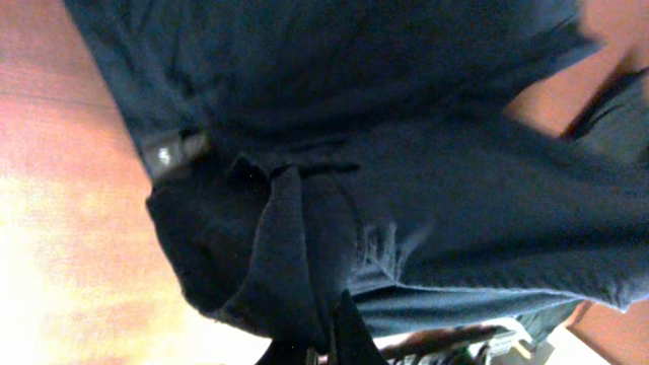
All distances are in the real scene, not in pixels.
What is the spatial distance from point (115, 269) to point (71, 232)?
0.161ft

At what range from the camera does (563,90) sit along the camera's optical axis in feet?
1.48

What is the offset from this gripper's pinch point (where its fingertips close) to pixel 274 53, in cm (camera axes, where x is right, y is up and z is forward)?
(-4.2, 14.2, 17.8)

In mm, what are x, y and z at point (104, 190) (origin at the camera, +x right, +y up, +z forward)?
(-176, -5, 260)

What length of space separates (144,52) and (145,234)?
152 mm

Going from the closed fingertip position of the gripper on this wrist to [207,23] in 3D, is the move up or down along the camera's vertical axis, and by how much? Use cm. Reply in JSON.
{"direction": "up", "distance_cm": 15.3}

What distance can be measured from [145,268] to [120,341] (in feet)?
0.87

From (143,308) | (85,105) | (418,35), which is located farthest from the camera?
(418,35)

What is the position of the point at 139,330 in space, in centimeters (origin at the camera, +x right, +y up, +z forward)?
(-4.3, -3.4, 7.6)

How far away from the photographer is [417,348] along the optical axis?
0.56 metres

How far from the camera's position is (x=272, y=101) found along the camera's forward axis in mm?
291

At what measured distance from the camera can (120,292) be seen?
0.30 meters

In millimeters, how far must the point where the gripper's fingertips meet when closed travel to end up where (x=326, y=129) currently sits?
237

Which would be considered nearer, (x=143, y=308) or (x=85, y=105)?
(x=143, y=308)

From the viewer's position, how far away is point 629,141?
567 mm

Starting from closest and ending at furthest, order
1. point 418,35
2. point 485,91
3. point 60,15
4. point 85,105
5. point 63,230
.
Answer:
point 60,15 → point 85,105 → point 63,230 → point 418,35 → point 485,91

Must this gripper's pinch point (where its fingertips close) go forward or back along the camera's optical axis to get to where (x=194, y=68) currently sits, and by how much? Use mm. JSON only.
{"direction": "forward", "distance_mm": 160}

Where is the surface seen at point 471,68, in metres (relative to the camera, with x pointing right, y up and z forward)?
(0.159, 0.126, 0.359)

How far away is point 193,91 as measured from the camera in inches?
10.29

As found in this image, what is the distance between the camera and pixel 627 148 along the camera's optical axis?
1.880ft

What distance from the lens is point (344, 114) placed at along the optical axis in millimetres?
317

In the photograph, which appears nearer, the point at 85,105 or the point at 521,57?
the point at 85,105

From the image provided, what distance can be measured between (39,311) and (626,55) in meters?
0.77

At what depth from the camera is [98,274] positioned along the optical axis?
11.26 inches

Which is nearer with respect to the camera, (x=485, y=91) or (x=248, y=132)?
(x=248, y=132)

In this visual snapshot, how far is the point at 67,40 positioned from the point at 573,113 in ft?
1.97
